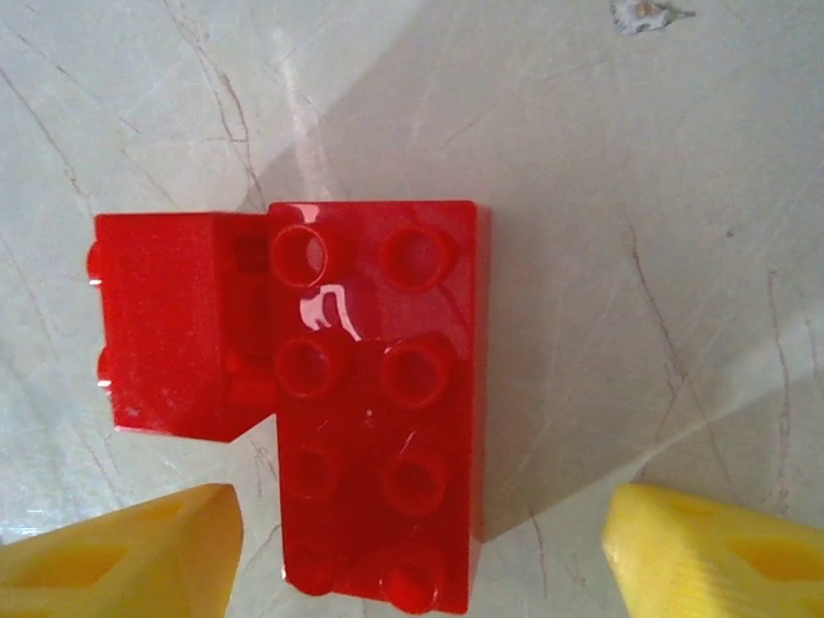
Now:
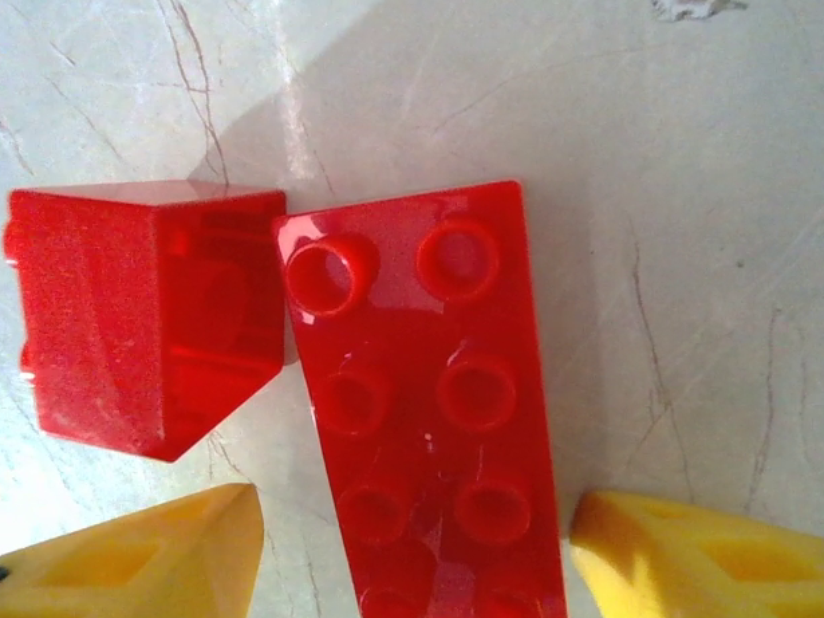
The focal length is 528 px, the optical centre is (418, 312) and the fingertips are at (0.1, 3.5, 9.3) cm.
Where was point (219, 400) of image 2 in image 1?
[265, 396]
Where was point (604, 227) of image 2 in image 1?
[601, 215]
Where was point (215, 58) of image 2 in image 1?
[253, 112]
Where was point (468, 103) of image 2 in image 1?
[467, 123]
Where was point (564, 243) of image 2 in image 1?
[568, 233]
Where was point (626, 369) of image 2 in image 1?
[639, 345]
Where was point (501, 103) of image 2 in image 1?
[496, 120]
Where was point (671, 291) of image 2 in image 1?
[670, 266]
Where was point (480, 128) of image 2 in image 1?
[480, 142]
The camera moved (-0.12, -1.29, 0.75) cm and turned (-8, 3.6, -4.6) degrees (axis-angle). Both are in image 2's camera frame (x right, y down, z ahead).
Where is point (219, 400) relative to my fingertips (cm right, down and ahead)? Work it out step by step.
In image 1: (265, 396)
Lens distortion: small
Corrected for the turn = (265, 396) rotated by (8, -3.6, 4.6) degrees = (227, 309)
Shift in y = 309 - 400 = -91 px
Pixels from centre = 309 - 312 = -3 px
Depth = (focal length × move down - pixels from centre × move ahead) / shift = (528 × (-1.29) - (-3) × 0.75) / (-91) = (-681.12 - (-2.25)) / (-91) = -678.87 / (-91) = 7.5 cm
Right of the camera = (x - centre x) × depth / focal length = (219 - 418) × 7.5 / 528 = -2.8 cm
Down from the camera = (y - centre y) × depth / focal length = (400 - 312) × 7.5 / 528 = 1.2 cm
From the fingertips = (right, down, depth) - fingertips = (-2.8, 1.2, 7.5) - (0.1, 3.5, 9.3) = (-2.9, -2.3, -1.8) cm
Between the fingers? no
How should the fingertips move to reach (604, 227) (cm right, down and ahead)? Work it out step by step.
In image 1: (601, 215)
Lens distortion: small
Corrected for the turn = (601, 215) rotated by (8, -3.6, 4.6) degrees = (580, 153)
Shift in y = 153 - 227 = -74 px
Pixels from centre = 153 - 312 = -159 px
Depth = (focal length × move down - pixels from centre × move ahead) / shift = (528 × (-1.29) - (-159) × 0.75) / (-74) = (-681.12 - (-119.25)) / (-74) = -561.87 / (-74) = 7.6 cm
Right of the camera = (x - centre x) × depth / focal length = (604 - 418) × 7.6 / 528 = 2.7 cm
Down from the camera = (y - centre y) × depth / focal length = (227 - 312) × 7.6 / 528 = -1.2 cm
From the fingertips = (right, down, depth) - fingertips = (2.7, -1.2, 7.6) - (0.1, 3.5, 9.3) = (2.6, -4.7, -1.7) cm
Between the fingers? no
